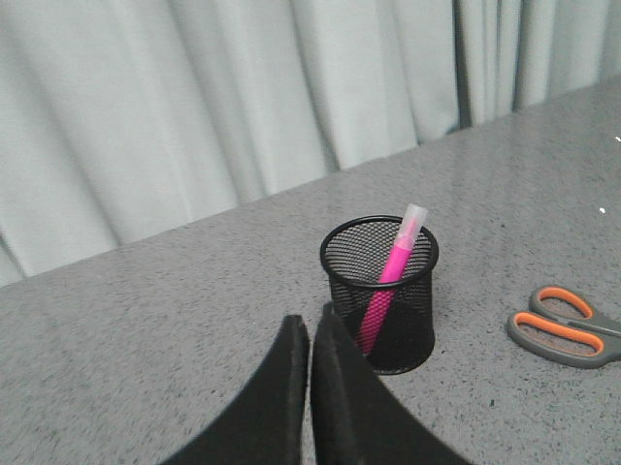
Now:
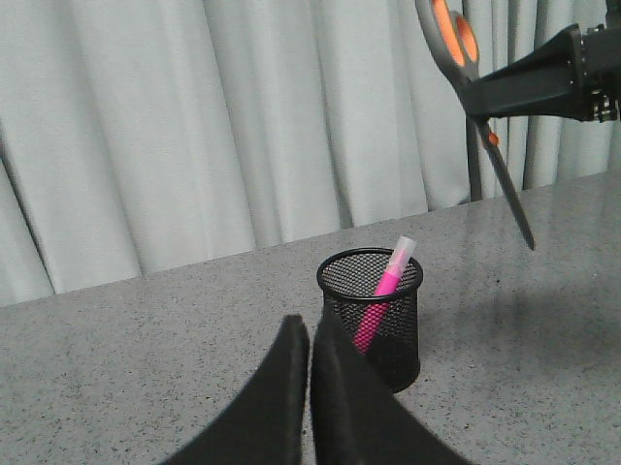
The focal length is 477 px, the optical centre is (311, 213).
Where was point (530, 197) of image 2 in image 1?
[522, 119]
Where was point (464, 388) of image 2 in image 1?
[484, 358]
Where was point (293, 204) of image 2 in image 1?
[275, 153]
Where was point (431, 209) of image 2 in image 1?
[420, 142]
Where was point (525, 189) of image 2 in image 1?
[515, 110]
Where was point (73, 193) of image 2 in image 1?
[23, 167]
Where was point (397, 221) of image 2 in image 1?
[386, 160]
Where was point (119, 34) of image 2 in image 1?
out of view
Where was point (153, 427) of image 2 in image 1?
[160, 431]
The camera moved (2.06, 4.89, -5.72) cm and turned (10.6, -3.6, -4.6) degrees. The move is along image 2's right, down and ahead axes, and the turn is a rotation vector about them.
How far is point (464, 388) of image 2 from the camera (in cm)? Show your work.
Match in image 1: (484, 358)
Lens distortion: small
Without the rotation = (484, 358) rotated by (-10.6, 3.6, 4.6) degrees = (517, 484)
Shift in y = 484 - 388 = 96 px
Pixels from centre = 484 - 213 = 271 px
Depth = (focal length * move down - pixels from centre * move ahead) / shift = (477 * 4.89 - 271 * (-5.72)) / 96 = (2332.53 - (-1550.12)) / 96 = 3882.65 / 96 = 40.4 cm
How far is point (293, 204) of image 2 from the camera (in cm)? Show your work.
Match in image 1: (275, 153)
Lens distortion: small
Without the rotation = (275, 153) rotated by (-10.6, 3.6, 4.6) degrees = (307, 240)
Shift in y = 240 - 204 = 36 px
Pixels from centre = 240 - 213 = 27 px
Depth = (focal length * move down - pixels from centre * move ahead) / shift = (477 * 4.89 - 27 * (-5.72)) / 36 = (2332.53 - (-154.44)) / 36 = 2486.97 / 36 = 69.1 cm
